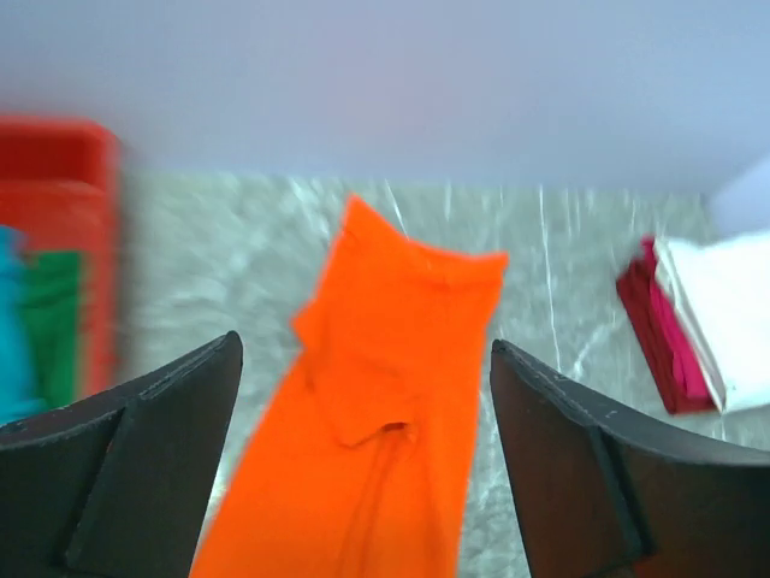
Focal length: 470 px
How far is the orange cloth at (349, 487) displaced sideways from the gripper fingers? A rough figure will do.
0.03 metres left
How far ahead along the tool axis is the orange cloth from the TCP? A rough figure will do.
0.06 metres
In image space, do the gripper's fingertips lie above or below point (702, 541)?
above
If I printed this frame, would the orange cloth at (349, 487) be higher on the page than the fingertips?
no
